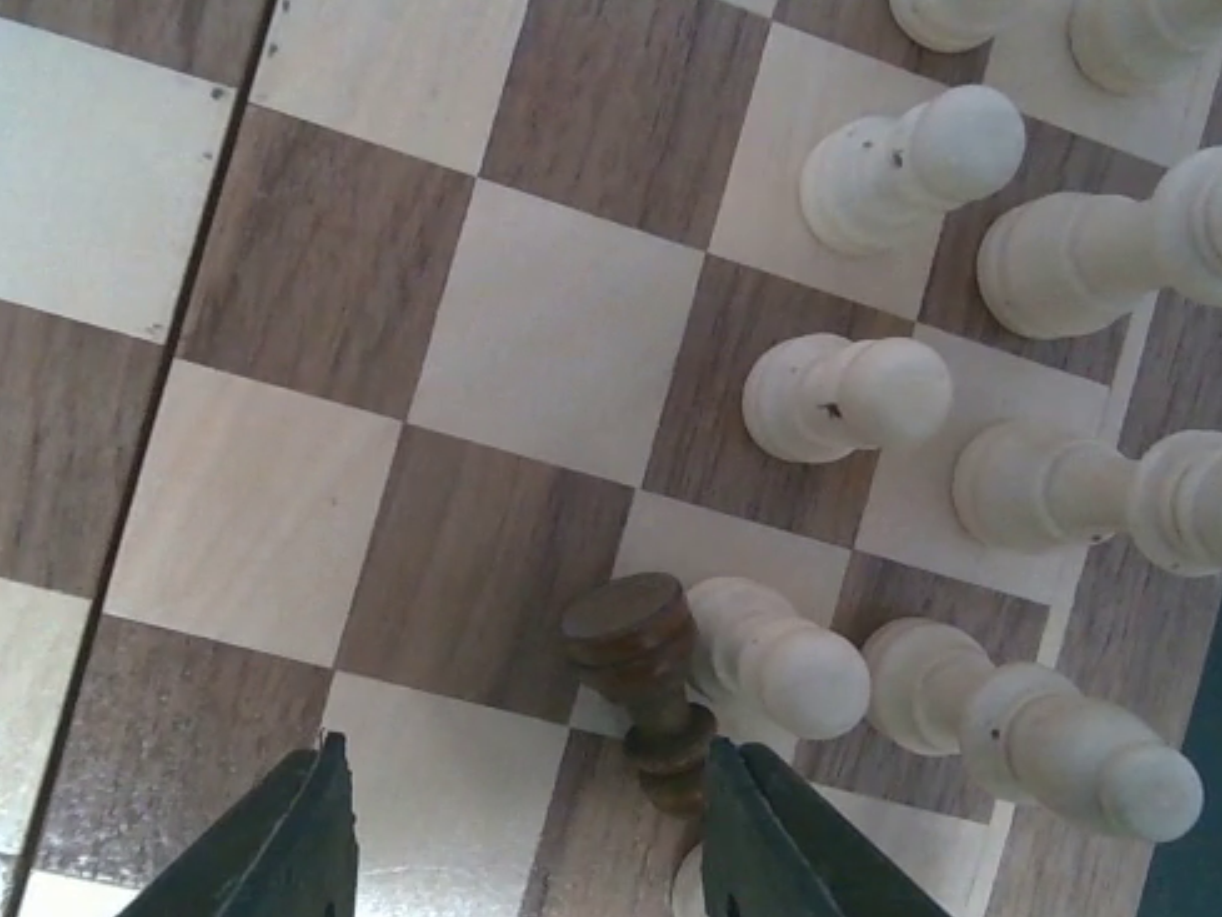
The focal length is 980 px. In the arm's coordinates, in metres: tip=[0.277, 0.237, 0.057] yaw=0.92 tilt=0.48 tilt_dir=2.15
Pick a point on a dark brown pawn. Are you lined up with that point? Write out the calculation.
Dark brown pawn: pixel (625, 630)
Where the gripper would land: (496, 732)
Gap right in the image ≈ 0.013 m
Gap up in the image ≈ 0.015 m
Image right, in the arm's axes = (cos(yaw), sin(yaw)) = (cos(0.92), sin(0.92)) = (0.606, 0.796)
Image up, in the arm's axes = (-sin(yaw), cos(yaw)) = (-0.796, 0.606)
Move = gap right * image right + gap up * image up = 0.013 * (0.606, 0.796) + 0.015 * (-0.796, 0.606) = (-0.004, 0.019) m
Goal = tip + move = (0.277, 0.237) + (-0.004, 0.019) = (0.273, 0.256) m
Length of the move = sqrt((-0.004)^2 + 0.019^2) = 0.019 m
Lined up (within 0.02 m)? 0.019 < 0.02, so yes
